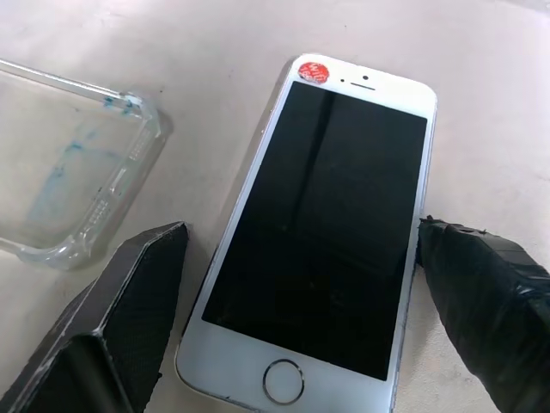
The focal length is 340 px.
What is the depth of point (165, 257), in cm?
8.1
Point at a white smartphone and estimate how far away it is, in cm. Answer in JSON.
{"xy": [323, 232], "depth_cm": 9.8}
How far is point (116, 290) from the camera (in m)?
0.062
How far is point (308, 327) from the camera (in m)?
0.086
